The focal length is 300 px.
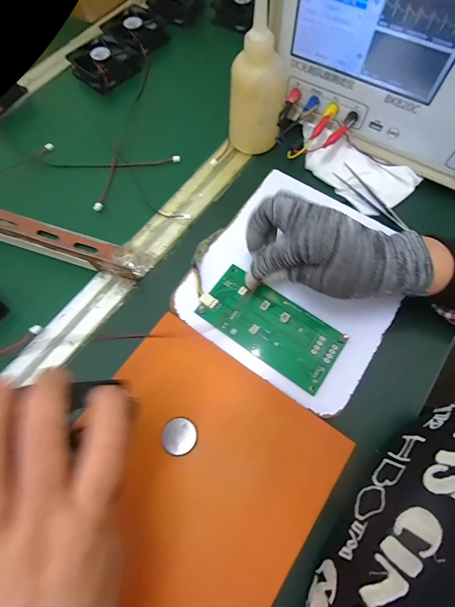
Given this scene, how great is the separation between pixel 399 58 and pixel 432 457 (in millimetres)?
347

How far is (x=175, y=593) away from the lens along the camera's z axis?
0.670ft

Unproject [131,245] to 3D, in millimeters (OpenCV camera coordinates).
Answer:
(-111, -67, 346)

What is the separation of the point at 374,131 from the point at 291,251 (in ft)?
0.74

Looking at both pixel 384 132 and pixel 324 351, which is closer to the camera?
pixel 324 351

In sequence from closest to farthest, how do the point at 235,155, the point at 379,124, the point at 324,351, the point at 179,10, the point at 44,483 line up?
the point at 44,483, the point at 324,351, the point at 379,124, the point at 235,155, the point at 179,10

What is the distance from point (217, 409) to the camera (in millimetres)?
262

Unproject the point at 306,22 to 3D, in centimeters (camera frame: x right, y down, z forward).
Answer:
(8.1, -28.6, 30.6)

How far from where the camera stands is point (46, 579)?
13.0cm

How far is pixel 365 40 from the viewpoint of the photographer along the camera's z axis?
29.0cm

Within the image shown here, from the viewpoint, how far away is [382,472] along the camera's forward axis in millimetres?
228

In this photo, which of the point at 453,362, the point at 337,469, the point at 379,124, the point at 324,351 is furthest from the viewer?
the point at 453,362

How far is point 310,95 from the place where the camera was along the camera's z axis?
1.185 feet

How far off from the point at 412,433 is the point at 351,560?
0.10m

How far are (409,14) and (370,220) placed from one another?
0.567 feet

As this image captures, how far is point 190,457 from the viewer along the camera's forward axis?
0.25m

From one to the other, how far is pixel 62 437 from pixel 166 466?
0.385ft

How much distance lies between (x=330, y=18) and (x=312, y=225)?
228mm

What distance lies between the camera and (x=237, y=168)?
1.251ft

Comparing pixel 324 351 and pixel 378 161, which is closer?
pixel 324 351

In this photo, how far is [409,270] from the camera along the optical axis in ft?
0.77

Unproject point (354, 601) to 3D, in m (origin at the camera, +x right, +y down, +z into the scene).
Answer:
(0.074, 0.173, 0.175)

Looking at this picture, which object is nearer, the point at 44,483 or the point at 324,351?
the point at 44,483
